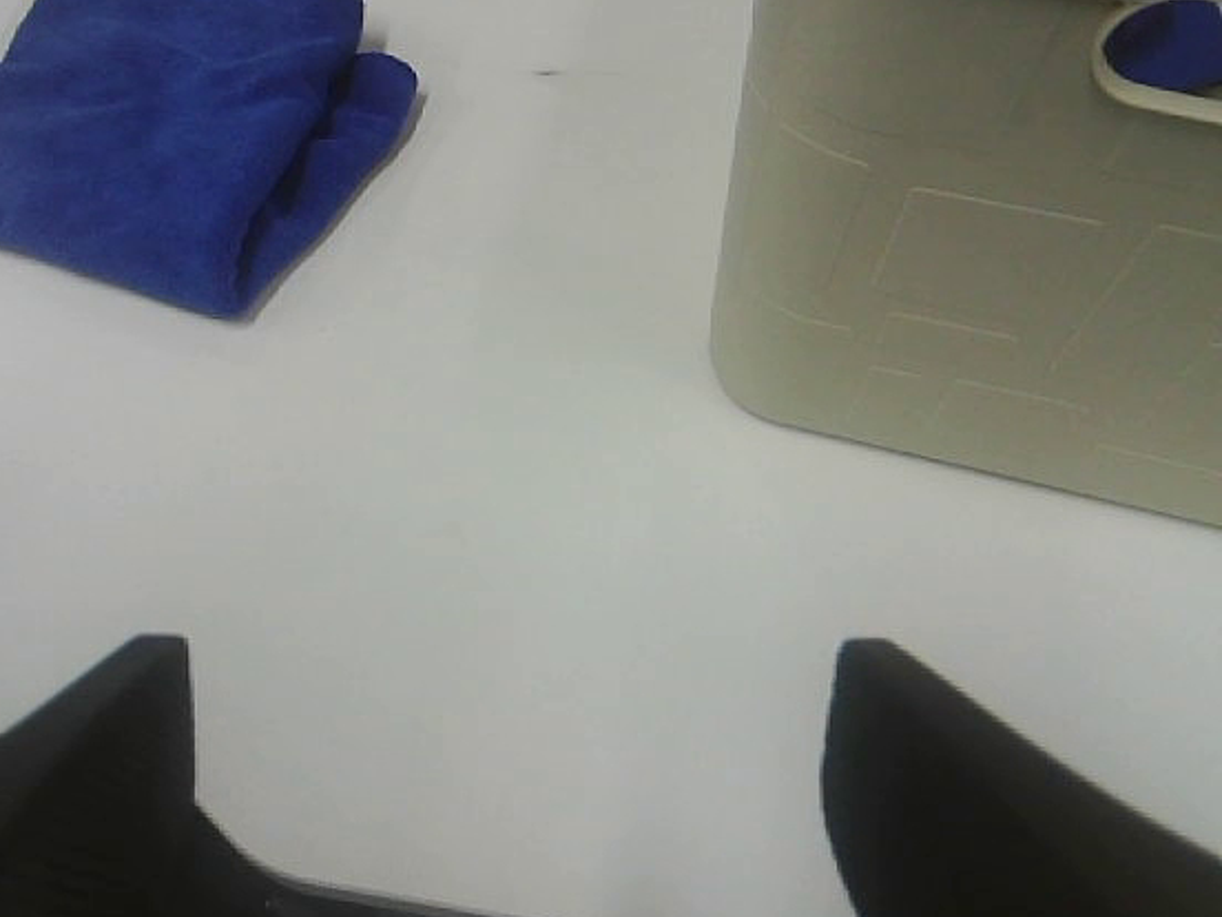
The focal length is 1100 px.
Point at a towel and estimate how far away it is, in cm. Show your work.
Pixel: (175, 122)
Edge pixels: (3, 58), (365, 176)
Size in the image = √((365 - 3)² + (176 - 58)²) = 381 px
Physical size ≈ 15.9 cm
Distance from the camera = focal length × physical size / size in the image = 1100 × 15.9 / 381 = 45.9 cm
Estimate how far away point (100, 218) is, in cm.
41.8
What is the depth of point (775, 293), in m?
0.323
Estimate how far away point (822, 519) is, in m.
0.369
